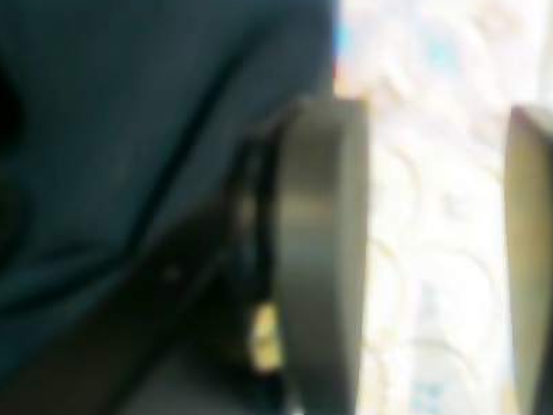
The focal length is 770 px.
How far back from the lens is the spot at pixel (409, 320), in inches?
around 8.5 inches

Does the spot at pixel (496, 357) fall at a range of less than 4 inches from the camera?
no

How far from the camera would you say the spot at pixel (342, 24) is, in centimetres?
around 23.0 centimetres

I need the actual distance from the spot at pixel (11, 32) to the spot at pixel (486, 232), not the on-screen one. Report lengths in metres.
around 0.140 metres

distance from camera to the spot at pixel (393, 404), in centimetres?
around 21.4 centimetres

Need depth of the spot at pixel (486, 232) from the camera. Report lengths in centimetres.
around 21.8 centimetres

